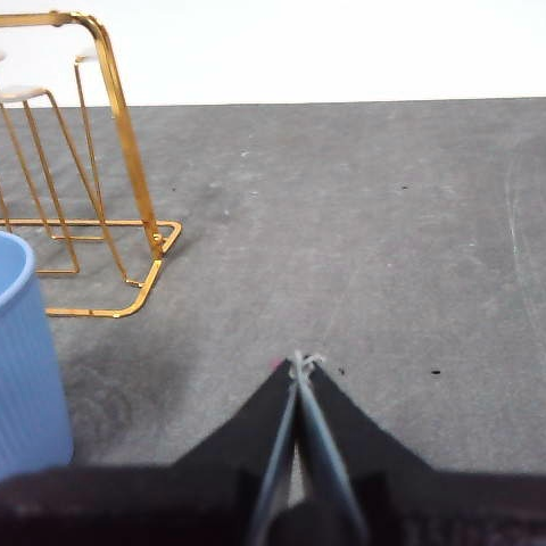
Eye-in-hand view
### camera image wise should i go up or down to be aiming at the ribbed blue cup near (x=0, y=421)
Down

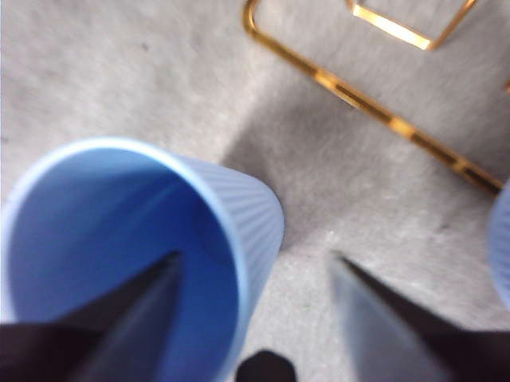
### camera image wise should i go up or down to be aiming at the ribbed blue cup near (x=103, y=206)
Up

